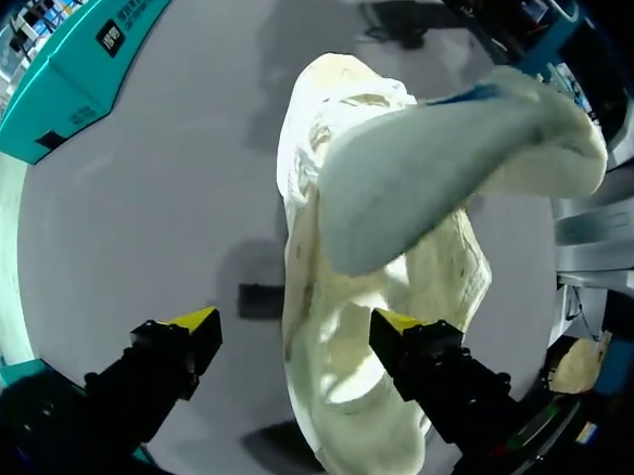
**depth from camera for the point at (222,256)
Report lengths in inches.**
6.9in

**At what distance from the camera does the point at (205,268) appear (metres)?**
0.172m

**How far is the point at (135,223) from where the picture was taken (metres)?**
0.171m

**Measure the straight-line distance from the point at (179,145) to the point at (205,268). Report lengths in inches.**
4.8in

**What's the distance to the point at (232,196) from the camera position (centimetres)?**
17.9cm

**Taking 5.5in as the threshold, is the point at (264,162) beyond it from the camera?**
yes

